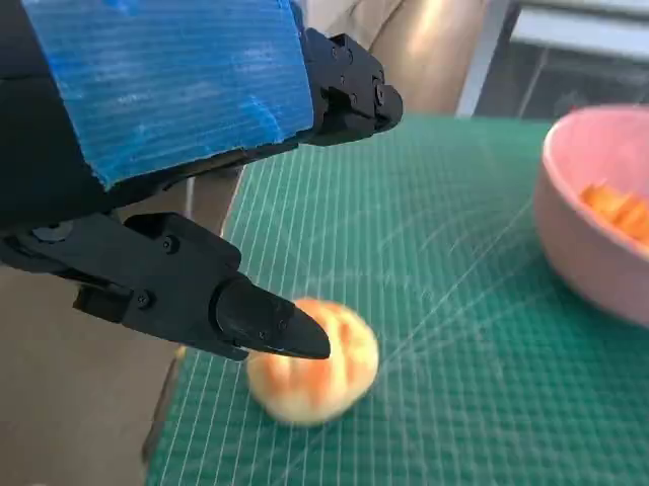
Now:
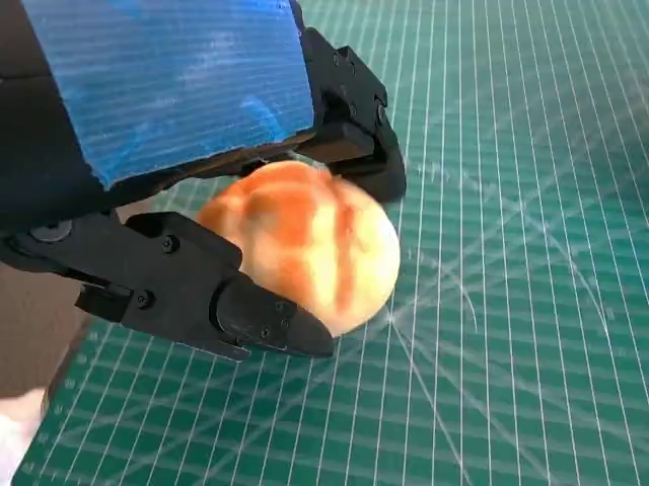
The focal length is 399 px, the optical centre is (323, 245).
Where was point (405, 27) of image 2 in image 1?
[358, 171]
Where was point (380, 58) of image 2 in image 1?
[344, 195]
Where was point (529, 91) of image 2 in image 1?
[444, 217]
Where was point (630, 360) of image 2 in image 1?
[515, 392]
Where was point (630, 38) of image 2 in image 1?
[503, 178]
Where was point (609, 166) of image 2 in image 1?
[497, 267]
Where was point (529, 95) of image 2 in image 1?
[444, 220]
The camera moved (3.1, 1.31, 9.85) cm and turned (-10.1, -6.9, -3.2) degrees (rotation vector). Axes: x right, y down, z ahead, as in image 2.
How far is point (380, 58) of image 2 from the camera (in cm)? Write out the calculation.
Match in image 1: (344, 195)
Lens distortion: small
With the camera's turn undone = (344, 195) rotated by (10.1, 6.9, 3.2) degrees = (400, 123)
Parallax in y = 123 − 58 = 65 px
Pixels from centre = 123 − 245 = -122 px
Depth = (focal length × move down − pixels from centre × move ahead) ÷ parallax = (399 × 1.31 − (-122) × 9.85) ÷ 65 = (522.69 − (-1201.7)) ÷ 65 = 1724.39 ÷ 65 = 26.5 cm
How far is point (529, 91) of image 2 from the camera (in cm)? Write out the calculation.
Match in image 1: (444, 217)
Lens distortion: small
With the camera's turn undone = (444, 217) rotated by (10.1, 6.9, 3.2) degrees = (507, 150)
Parallax in y = 150 − 91 = 59 px
Pixels from centre = 150 − 245 = -95 px
Depth = (focal length × move down − pixels from centre × move ahead) ÷ parallax = (399 × 1.31 − (-95) × 9.85) ÷ 59 = (522.69 − (-935.75)) ÷ 59 = 1458.44 ÷ 59 = 24.7 cm
